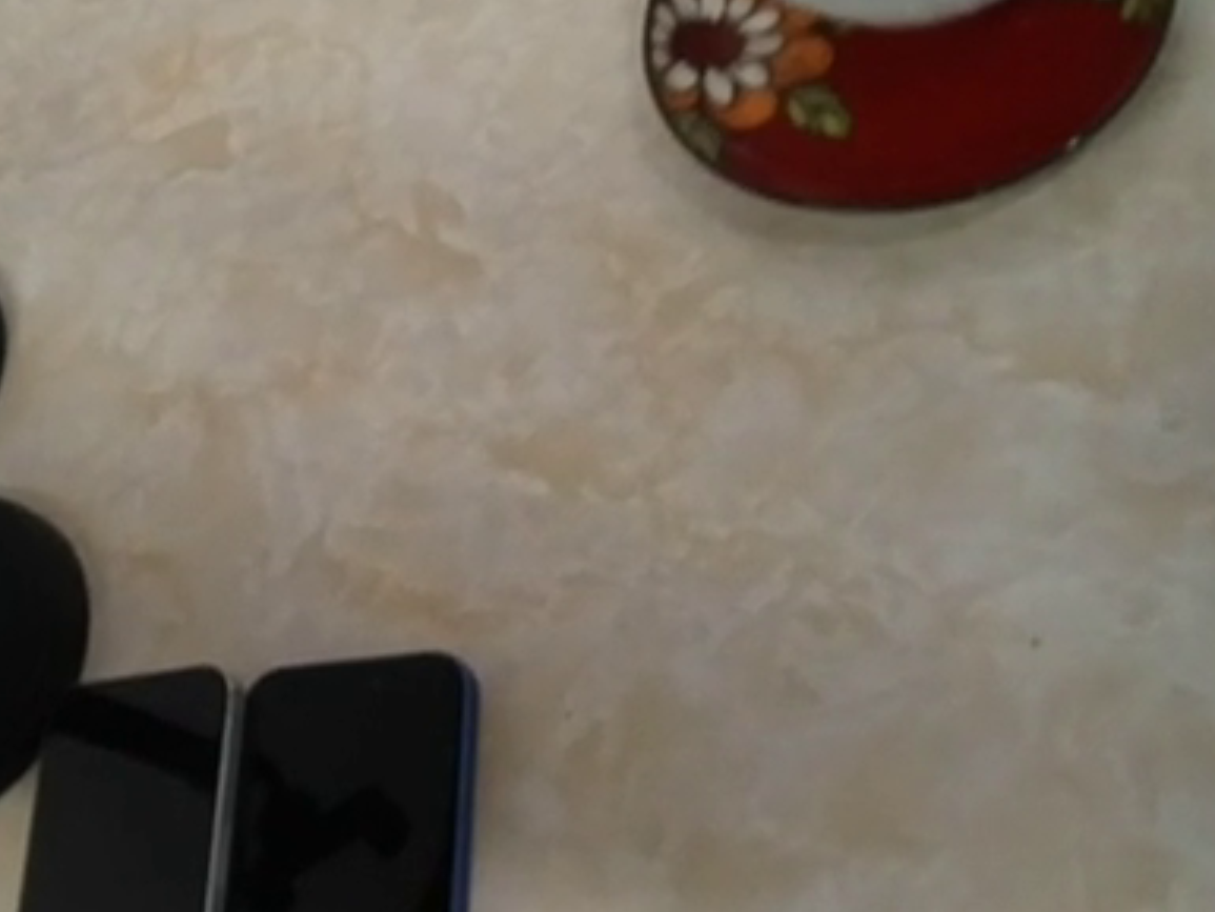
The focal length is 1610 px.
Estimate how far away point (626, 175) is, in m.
0.492
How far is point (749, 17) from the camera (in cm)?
49.0
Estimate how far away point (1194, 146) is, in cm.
41.1
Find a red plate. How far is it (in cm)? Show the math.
Location: (815, 108)
Edge pixels: (650, 84), (1172, 11)
Apparent size = sqrt((1172 - 650)^2 + (84 - 11)^2) = 527 px
Real size ≈ 15.3 cm
Depth = focal length * real size / apparent size = 1610 * 15.3 / 527 = 46.7 cm
